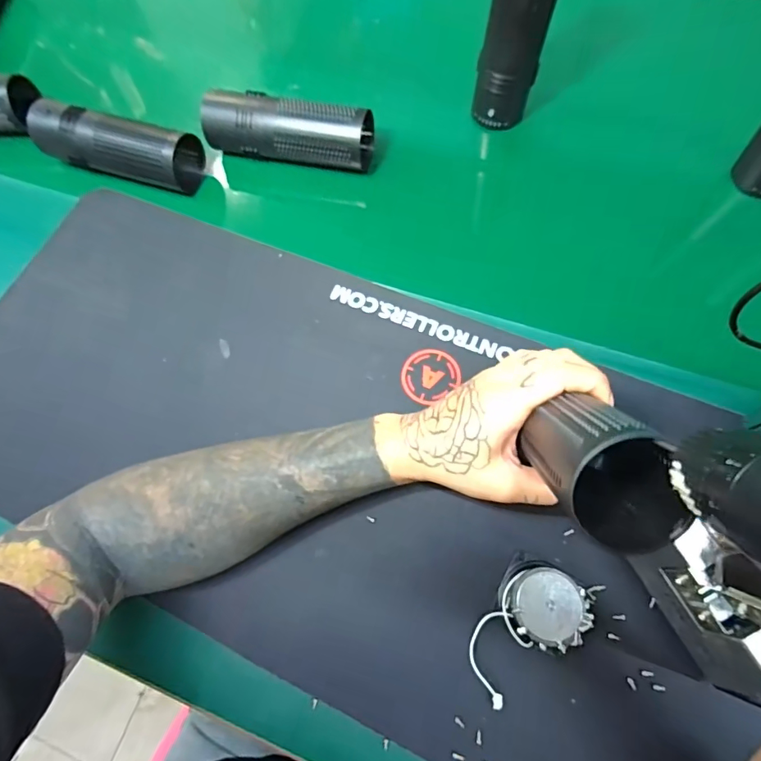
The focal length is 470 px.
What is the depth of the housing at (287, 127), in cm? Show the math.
Opposite edges: (200, 117), (374, 142)
Physical span ≈ 17.6 cm
Span in pixels = √((374 − 200)² + (142 − 117)²) = 176 px
Depth = focal length × physical span ÷ span in pixels = 470 × 17.6 ÷ 176 = 47.0 cm
